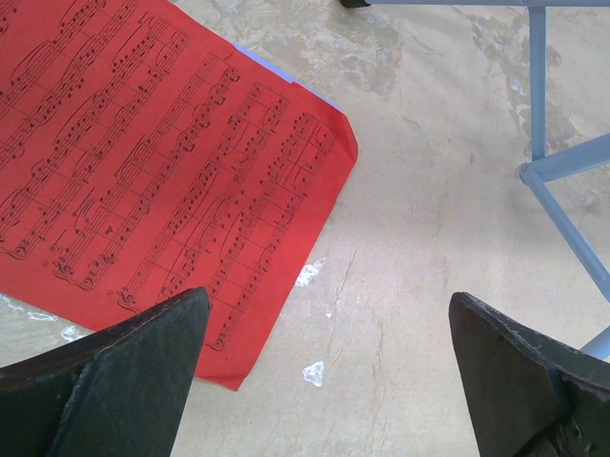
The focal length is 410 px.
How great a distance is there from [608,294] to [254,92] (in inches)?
10.86

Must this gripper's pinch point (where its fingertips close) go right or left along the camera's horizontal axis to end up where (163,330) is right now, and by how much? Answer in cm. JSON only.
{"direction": "left", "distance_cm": 4.6}

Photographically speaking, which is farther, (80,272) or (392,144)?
(392,144)

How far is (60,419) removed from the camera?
7.6 centimetres

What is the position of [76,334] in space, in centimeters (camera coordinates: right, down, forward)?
(-13.1, 6.2, 25.1)

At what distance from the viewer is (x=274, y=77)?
1.017 ft

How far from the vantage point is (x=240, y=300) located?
0.280 meters

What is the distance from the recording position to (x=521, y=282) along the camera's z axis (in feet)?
1.197

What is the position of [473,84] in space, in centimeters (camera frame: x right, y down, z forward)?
(16.3, -14.0, 38.2)

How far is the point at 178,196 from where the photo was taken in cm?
27.9

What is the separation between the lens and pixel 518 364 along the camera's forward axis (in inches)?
3.35

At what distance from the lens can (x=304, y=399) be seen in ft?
0.938

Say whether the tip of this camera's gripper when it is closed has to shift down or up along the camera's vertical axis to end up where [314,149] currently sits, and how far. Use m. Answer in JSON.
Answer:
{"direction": "up", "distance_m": 0.084}

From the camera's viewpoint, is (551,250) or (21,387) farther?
(551,250)

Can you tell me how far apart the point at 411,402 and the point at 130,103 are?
293mm

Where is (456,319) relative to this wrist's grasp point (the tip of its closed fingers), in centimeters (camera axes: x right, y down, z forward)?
(4.2, 0.5, -1.5)

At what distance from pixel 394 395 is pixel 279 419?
8.9 cm

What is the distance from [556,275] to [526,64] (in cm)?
22.4

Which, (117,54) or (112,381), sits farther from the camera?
(117,54)

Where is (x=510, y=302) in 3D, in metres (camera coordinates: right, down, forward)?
(0.188, 0.068, 0.357)

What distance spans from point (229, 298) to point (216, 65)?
0.165m

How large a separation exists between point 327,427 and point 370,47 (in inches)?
11.99

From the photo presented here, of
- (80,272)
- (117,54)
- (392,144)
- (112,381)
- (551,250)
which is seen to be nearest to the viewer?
(112,381)

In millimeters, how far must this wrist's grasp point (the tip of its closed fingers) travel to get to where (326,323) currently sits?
157

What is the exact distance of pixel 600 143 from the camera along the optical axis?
0.885 ft

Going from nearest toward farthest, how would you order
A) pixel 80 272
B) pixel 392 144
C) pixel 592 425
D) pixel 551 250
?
1. pixel 592 425
2. pixel 80 272
3. pixel 392 144
4. pixel 551 250

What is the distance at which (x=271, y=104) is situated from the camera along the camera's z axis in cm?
30.6
